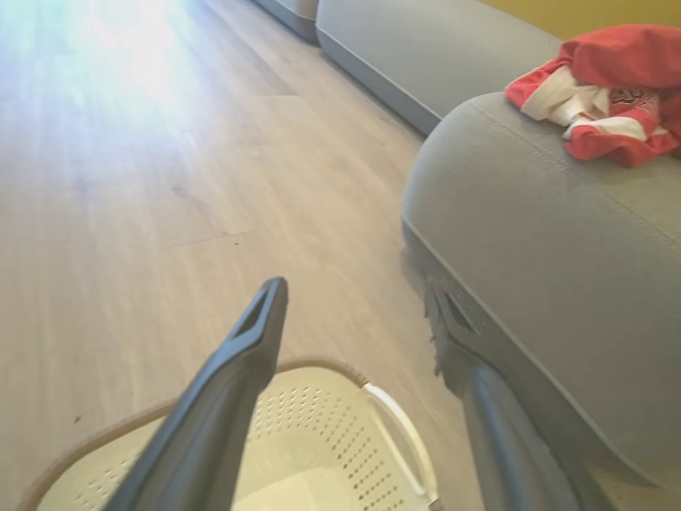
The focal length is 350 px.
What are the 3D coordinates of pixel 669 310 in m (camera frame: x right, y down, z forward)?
(0.331, 0.056, 0.318)

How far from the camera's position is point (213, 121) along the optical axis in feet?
3.157

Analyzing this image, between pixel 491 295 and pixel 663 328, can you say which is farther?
pixel 491 295

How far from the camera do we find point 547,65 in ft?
1.351

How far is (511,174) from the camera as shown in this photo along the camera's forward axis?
42.8 centimetres

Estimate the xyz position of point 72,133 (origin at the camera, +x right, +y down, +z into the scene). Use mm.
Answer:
(-612, -280, 803)

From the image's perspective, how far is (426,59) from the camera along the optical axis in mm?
1006

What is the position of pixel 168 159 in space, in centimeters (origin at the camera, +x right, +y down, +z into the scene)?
(-39.3, -22.1, 80.6)

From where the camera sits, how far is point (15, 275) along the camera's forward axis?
539 millimetres

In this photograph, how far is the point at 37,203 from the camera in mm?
643

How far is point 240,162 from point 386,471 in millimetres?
736

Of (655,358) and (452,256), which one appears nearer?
(655,358)

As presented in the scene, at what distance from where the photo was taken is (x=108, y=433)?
0.277m

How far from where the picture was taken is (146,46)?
1.227m

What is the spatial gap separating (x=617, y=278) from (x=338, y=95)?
1.144 metres

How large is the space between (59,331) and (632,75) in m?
0.792

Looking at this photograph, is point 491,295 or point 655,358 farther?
point 491,295

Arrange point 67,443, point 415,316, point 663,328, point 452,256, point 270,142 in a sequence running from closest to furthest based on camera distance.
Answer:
point 663,328
point 67,443
point 452,256
point 415,316
point 270,142

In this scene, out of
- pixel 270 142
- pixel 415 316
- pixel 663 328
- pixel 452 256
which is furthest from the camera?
pixel 270 142

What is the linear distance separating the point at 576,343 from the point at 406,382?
0.801 ft

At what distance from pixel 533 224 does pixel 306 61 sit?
53.62 inches

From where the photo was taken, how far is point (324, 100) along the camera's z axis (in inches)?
47.63

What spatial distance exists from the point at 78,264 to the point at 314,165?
546 millimetres
